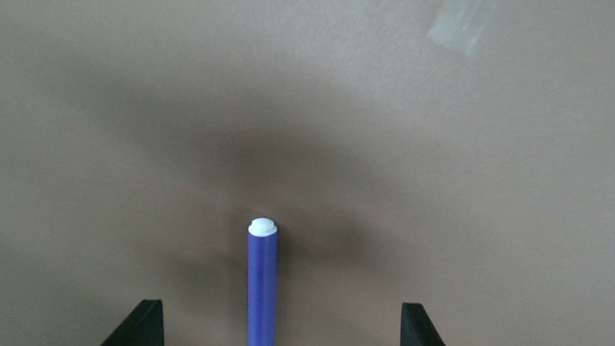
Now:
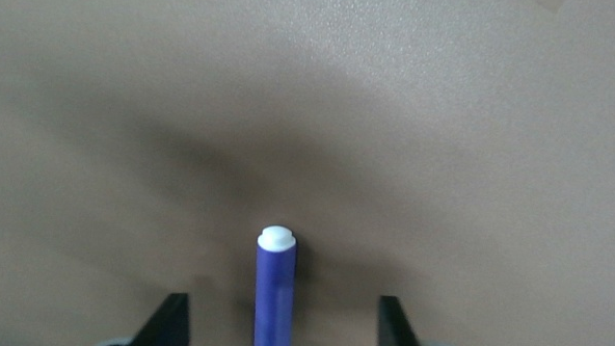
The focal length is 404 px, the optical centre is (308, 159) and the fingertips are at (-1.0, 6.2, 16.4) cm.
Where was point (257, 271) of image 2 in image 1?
[248, 255]
